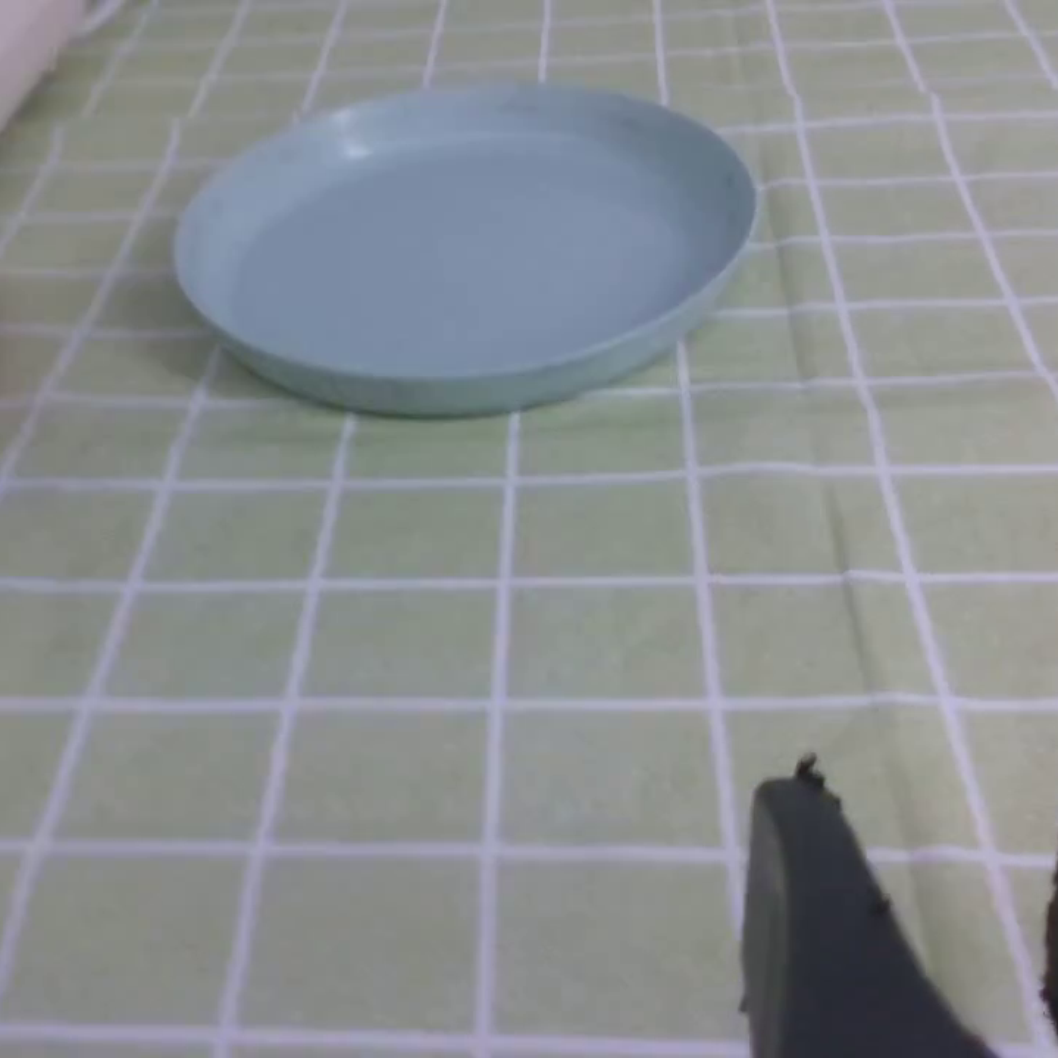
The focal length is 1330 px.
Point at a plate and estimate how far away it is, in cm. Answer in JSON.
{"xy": [459, 252], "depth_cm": 44.4}
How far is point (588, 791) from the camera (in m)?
0.278
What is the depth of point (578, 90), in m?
0.485
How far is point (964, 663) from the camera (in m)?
0.291
